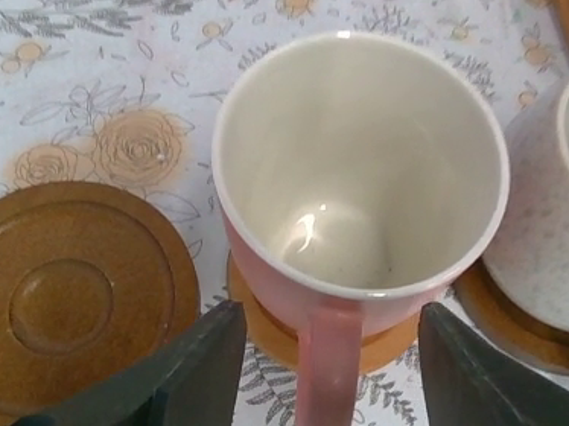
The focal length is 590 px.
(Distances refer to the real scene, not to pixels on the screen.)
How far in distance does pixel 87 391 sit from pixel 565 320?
0.577 feet

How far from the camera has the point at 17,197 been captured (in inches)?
10.26

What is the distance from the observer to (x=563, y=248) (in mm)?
183

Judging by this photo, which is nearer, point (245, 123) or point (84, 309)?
point (245, 123)

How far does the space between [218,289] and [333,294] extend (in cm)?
11.9

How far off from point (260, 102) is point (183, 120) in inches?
4.53

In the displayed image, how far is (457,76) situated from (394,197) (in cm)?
6.4

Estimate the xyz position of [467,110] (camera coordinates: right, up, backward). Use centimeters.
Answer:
(5.4, 3.0, -17.1)

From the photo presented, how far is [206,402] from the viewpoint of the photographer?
11.3cm

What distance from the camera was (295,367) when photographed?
0.776ft

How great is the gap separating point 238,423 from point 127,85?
16.8 centimetres

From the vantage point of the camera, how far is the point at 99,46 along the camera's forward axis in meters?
0.307

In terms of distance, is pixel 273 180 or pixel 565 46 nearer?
pixel 273 180

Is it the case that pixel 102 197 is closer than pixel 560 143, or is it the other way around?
pixel 560 143

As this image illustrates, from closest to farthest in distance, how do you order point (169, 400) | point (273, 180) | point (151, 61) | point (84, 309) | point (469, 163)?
point (169, 400), point (469, 163), point (273, 180), point (84, 309), point (151, 61)

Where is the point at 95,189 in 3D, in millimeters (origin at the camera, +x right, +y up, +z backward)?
(-80, 10, -263)

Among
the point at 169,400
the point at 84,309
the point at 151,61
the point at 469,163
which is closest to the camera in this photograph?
the point at 169,400

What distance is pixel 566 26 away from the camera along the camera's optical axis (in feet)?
1.023

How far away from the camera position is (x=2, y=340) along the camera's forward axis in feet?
0.781

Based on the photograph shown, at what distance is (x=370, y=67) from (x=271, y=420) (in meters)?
0.141

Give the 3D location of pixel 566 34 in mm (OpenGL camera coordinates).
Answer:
(154, 98, -313)

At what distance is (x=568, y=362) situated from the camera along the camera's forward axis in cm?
23.2

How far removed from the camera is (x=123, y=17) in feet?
1.033
